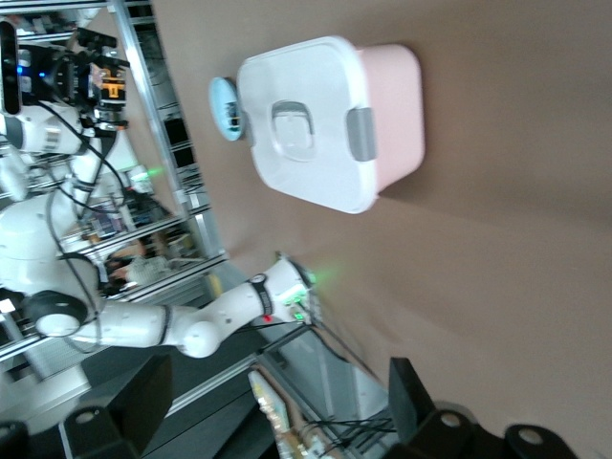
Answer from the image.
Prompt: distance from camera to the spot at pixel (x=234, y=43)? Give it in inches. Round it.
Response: 37 inches.

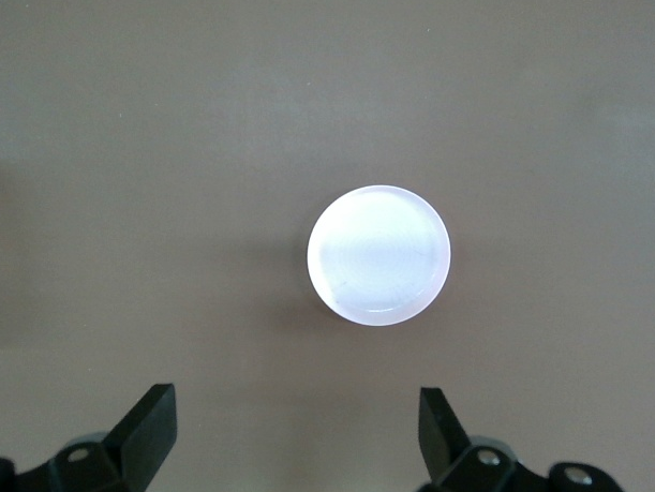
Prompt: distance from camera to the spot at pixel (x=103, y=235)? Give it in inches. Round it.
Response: 22 inches.

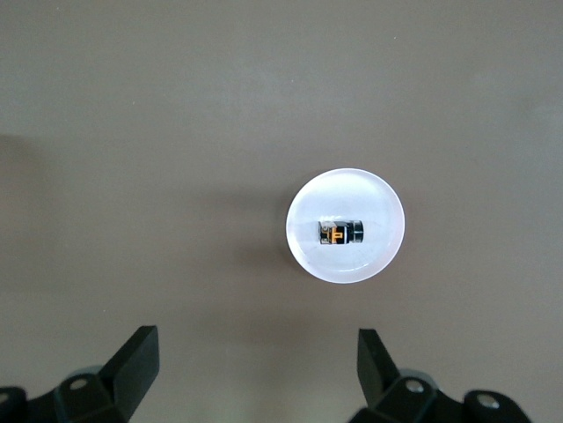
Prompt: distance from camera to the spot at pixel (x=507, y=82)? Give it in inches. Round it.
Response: 20 inches.

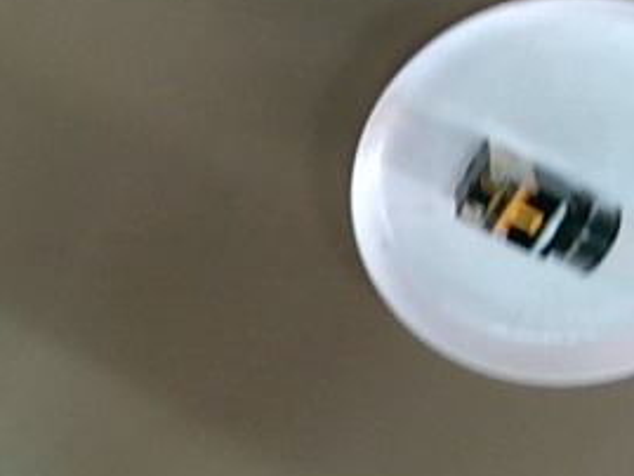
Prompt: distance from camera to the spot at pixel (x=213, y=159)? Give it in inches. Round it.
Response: 17 inches.

